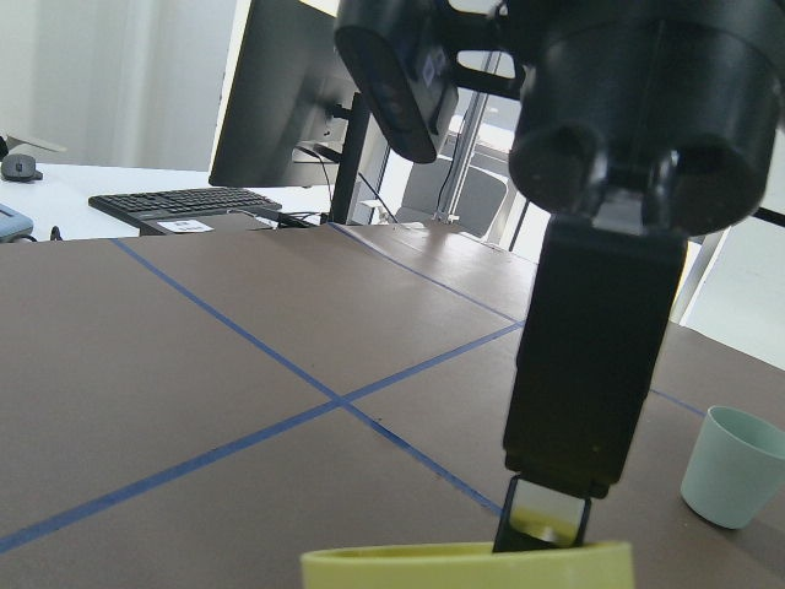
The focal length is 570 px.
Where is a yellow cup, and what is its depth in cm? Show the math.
Pixel: (601, 565)
Edge pixels: (302, 565), (631, 565)
Apparent size = 631 - 302 = 329 px
Real size ~ 7.6 cm
Depth = focal length * real size / apparent size = 570 * 7.6 / 329 = 13.2 cm
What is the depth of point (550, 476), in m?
0.136
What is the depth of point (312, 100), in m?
1.029
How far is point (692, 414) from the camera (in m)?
0.706
